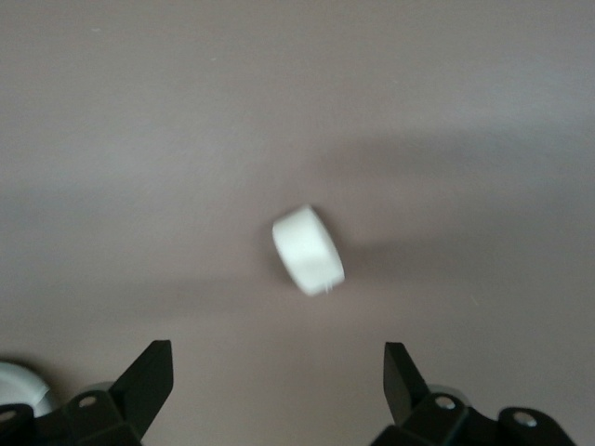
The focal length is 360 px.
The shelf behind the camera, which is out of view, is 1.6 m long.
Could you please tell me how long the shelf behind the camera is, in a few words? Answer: 1.6 m
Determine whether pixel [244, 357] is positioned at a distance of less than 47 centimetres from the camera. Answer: Yes.
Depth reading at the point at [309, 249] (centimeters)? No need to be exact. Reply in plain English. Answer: Approximately 26 centimetres.
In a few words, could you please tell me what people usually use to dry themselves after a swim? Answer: A towel
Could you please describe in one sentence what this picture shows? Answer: A small white, short cylindrical object rests on a plain greyish surface, with two dark gripper fingers at the bottom and part of a rounded pale object at the lower left.
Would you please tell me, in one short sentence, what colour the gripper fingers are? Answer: The gripper fingers are black.
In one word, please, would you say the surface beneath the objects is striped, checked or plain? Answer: Plain
